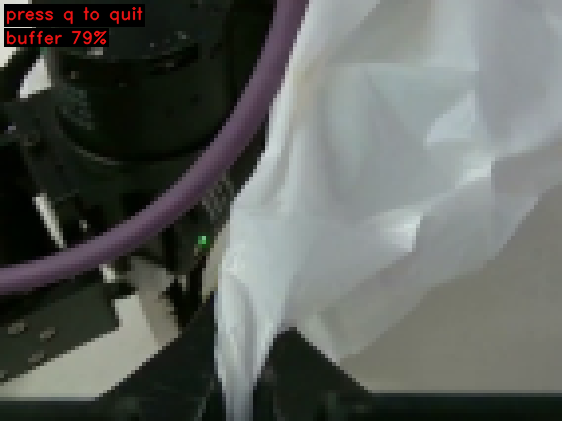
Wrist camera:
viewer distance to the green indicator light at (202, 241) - 22.2cm
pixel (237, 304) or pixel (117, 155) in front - pixel (237, 304)
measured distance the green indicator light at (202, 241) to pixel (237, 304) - 11.6cm
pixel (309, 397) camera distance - 8.2cm
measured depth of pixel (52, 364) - 40.2cm
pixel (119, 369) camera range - 38.0cm
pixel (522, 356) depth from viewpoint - 29.9cm
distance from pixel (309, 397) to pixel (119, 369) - 32.3cm
